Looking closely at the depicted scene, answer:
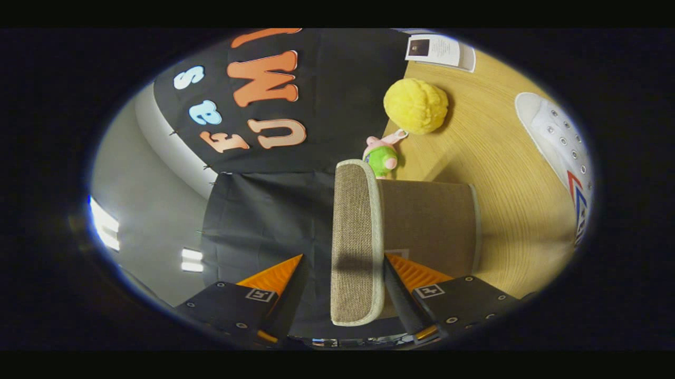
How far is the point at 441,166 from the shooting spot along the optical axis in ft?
0.898

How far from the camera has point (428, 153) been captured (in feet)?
1.064

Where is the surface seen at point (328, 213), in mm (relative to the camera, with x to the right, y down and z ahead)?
(-88, 128, 1126)

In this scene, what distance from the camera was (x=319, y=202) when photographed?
115.0 cm

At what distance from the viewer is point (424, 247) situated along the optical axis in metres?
0.169

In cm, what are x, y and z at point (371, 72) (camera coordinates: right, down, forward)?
(11.1, -53.8, 48.5)

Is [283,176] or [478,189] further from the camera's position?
[283,176]

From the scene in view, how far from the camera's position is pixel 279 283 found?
0.089m

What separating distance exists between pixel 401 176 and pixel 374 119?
16.91 inches

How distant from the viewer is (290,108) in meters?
0.669

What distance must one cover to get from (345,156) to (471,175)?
876mm

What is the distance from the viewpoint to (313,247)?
1005 mm

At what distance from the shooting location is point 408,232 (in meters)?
0.174

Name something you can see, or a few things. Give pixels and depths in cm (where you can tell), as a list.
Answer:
- black cloth backdrop (337, 105): 66.4 cm
- fluffy yellow ball (415, 105): 23.0 cm
- printed white card (440, 51)
- wide light-wood tabletop (490, 173)
- white canvas shoe (559, 142)
- small pink-and-green plush toy (382, 157): 48.5 cm

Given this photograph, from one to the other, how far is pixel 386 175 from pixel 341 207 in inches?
17.15

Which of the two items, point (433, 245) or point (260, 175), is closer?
point (433, 245)

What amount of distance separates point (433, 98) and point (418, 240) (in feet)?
0.836

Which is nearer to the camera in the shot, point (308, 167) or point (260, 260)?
point (260, 260)
